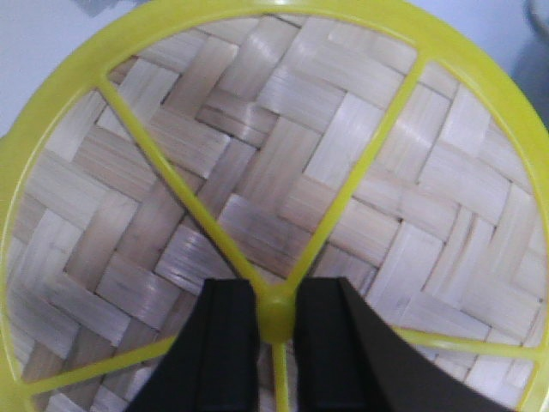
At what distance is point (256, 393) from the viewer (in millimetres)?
89

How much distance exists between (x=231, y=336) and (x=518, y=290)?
0.098 m

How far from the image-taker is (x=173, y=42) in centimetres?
14.8

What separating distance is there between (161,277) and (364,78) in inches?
3.66

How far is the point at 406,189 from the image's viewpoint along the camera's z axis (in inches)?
5.31

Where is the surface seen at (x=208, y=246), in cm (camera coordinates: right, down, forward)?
(-1.9, 1.5, 12.8)

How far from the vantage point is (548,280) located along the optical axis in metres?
0.140

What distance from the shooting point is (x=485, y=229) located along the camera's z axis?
0.136m

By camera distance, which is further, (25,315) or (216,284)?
(25,315)

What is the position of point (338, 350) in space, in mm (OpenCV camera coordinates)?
(14, 32, 89)

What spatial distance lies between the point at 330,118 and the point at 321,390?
0.085 metres

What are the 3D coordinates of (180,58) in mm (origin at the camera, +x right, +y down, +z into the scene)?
(-31, -47, 146)

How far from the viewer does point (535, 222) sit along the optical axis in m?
0.143

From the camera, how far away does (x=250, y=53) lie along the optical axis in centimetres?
14.5

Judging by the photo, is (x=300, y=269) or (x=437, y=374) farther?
(x=300, y=269)

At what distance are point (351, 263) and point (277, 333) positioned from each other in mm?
30

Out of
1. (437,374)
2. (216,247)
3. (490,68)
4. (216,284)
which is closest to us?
(437,374)

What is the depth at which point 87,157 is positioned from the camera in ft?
0.451

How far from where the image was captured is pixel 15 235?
13.3cm

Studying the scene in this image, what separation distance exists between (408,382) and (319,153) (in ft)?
0.251

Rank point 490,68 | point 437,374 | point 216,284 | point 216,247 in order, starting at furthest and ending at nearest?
point 490,68
point 216,247
point 216,284
point 437,374

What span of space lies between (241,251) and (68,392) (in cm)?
6.4

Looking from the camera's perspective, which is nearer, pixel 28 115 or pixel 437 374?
pixel 437 374
